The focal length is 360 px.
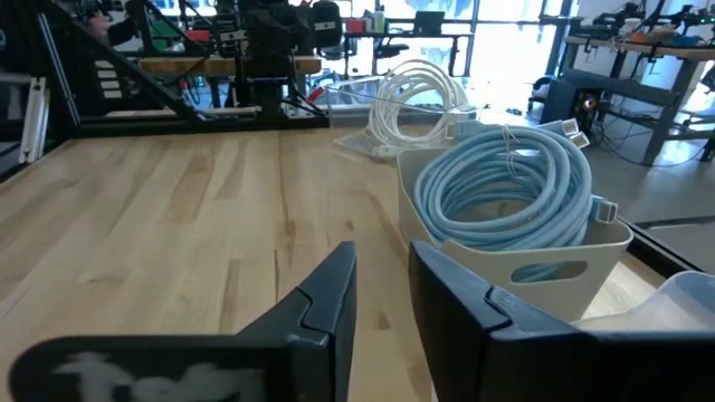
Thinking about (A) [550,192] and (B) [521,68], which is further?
(B) [521,68]

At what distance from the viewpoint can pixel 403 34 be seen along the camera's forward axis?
442.1 centimetres

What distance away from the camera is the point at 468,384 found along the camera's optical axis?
0.07m

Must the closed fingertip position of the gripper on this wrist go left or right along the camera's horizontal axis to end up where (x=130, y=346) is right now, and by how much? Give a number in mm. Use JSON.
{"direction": "left", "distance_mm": 32}

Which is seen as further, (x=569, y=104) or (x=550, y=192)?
(x=569, y=104)

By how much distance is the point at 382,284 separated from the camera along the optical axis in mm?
327

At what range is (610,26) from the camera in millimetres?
3291

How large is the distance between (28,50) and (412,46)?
15.118 feet

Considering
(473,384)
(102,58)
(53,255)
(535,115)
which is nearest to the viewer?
(473,384)

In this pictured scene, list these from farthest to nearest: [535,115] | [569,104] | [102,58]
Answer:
[535,115]
[569,104]
[102,58]

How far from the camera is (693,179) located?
8.425 ft

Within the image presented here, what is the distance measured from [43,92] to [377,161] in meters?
0.57

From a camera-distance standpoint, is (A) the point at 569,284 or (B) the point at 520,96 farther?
(B) the point at 520,96

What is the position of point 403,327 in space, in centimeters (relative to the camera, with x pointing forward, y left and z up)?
(28.2, -3.7, -9.9)

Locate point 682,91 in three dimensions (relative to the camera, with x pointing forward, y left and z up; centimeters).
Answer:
(260.0, -235.3, 78.8)

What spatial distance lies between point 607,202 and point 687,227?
239.4 cm

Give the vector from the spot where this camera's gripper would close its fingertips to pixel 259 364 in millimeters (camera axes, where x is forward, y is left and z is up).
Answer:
(-74, 20, 2)

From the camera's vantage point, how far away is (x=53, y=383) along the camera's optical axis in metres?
0.04

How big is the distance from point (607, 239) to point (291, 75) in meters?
0.59

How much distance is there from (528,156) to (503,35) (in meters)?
4.59

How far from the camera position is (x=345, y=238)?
1.276 ft

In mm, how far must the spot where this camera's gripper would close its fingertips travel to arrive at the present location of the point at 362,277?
231

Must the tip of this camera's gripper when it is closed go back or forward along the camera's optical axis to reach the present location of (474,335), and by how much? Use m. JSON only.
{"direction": "back", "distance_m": 0.041}

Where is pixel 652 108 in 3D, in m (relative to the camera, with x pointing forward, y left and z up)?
(3.014, -2.487, 0.765)

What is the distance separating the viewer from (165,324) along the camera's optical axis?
0.28m

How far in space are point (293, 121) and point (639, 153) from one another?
324.0 centimetres

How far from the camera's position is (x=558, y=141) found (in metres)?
0.30
